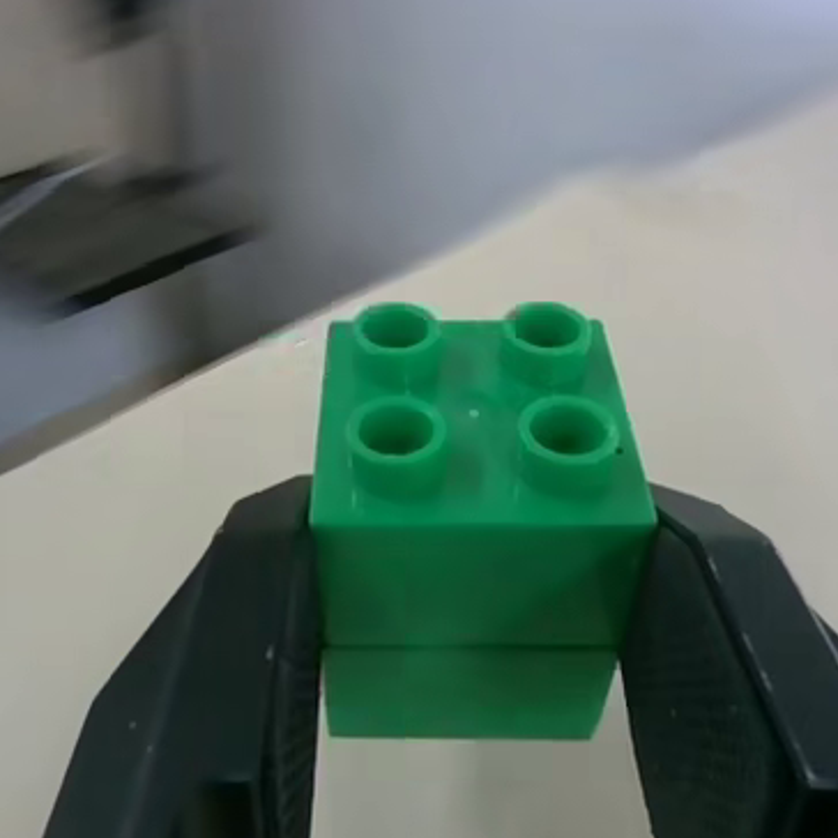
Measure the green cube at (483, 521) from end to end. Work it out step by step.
Physical span ≈ 4.7 cm
Edge pixels: (483, 321), (483, 737)
Apparent span = 737 − 321 = 416 px
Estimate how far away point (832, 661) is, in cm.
6.5
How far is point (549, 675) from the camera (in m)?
0.10
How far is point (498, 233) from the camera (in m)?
0.32
